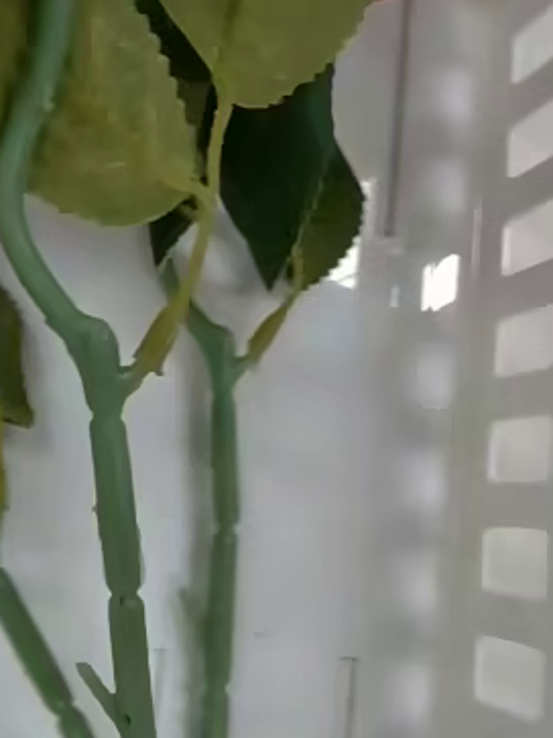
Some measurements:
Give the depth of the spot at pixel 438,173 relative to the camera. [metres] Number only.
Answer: 0.217
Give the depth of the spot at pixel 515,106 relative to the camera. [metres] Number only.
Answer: 0.212
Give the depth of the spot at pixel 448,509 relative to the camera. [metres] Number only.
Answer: 0.202
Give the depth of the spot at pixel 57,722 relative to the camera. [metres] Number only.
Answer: 0.155
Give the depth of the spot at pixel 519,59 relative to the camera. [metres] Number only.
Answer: 0.215
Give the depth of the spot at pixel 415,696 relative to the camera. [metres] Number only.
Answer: 0.191
